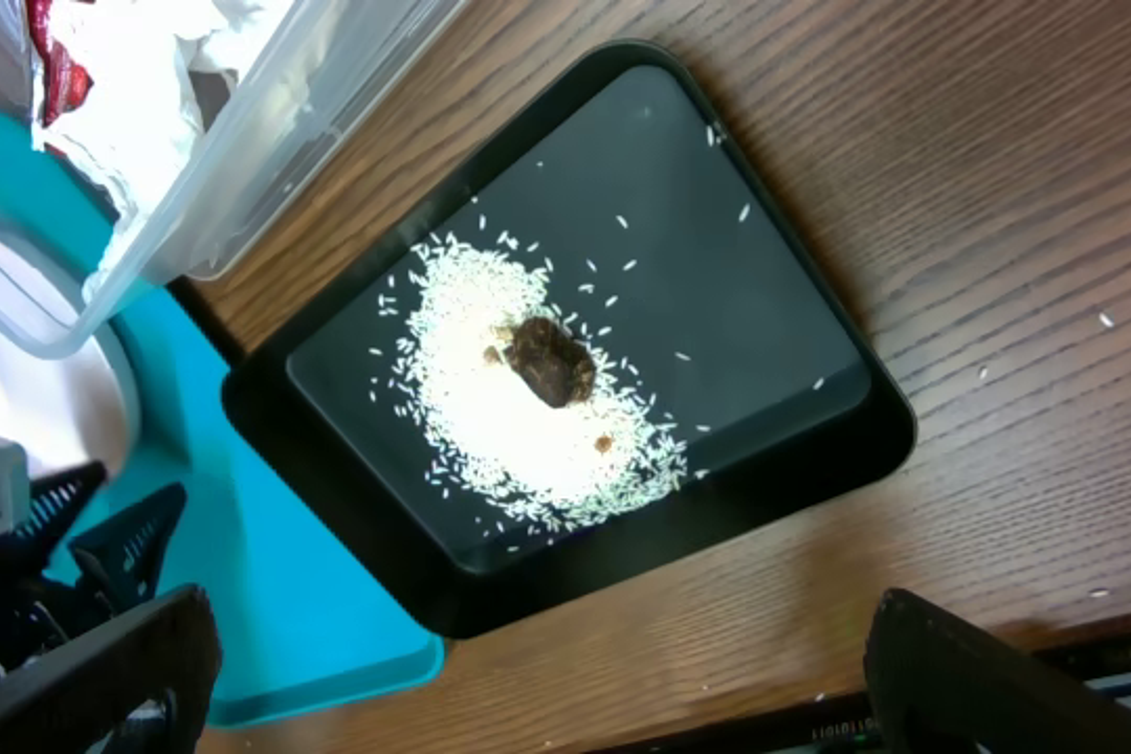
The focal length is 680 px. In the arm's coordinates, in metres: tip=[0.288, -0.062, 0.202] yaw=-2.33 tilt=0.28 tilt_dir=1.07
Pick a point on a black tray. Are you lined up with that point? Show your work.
Black tray: pixel (796, 313)
Spot straight below the gripper: (681, 222)
Error right in the picture ≈ 0.049 m
Error up in the picture ≈ -0.033 m
Picture right, in the arm's axes = (cos(yaw), sin(yaw)) = (cos(-2.33), sin(-2.33)) = (-0.688, -0.725)
Picture up, in the arm's axes = (-sin(yaw), cos(yaw)) = (0.725, -0.688)
Move = error right × picture right + error up × picture up = 0.049 × (-0.688, -0.725) + (-0.033) × (0.725, -0.688) = (-0.058, -0.013) m
Target = tip + move = (0.288, -0.062) + (-0.058, -0.013) = (0.230, -0.075) m
Length of the move = √((-0.058)² + (-0.013)²) = 0.059 m
Lined up (within 0.02 m)? 0.059 ≥ 0.02, so no
